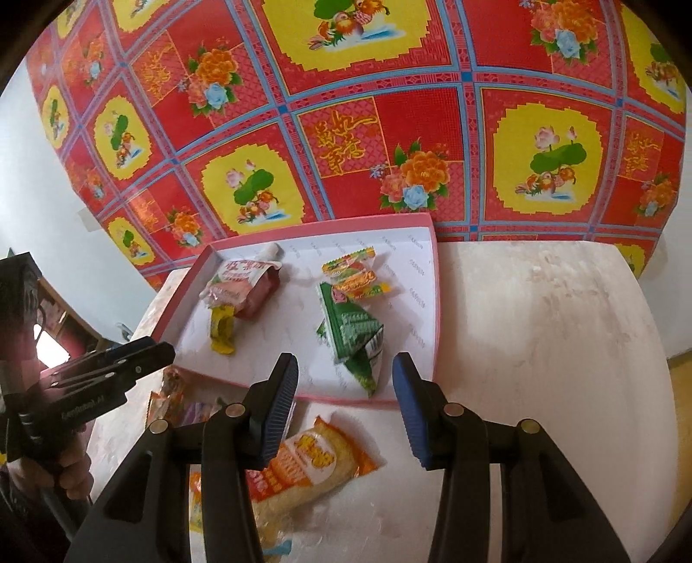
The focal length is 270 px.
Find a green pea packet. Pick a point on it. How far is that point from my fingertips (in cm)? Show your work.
Where the fingertips would meet: pixel (348, 364), depth: about 12.9 cm
Green pea packet: pixel (354, 335), depth: about 15.5 cm
Forward = object depth - fingertip depth = 15.5 - 12.9 = 2.6 cm
Right of the fingertips: about 0.4 cm
Down from the fingertips: about -1.0 cm
Distance = sqrt(forward^2 + right^2 + down^2) = sqrt(2.6^2 + 0.4^2 + (-1.0)^2) = 2.8 cm
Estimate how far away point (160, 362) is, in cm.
16.5
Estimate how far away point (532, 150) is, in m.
0.159
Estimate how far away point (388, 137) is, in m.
0.191
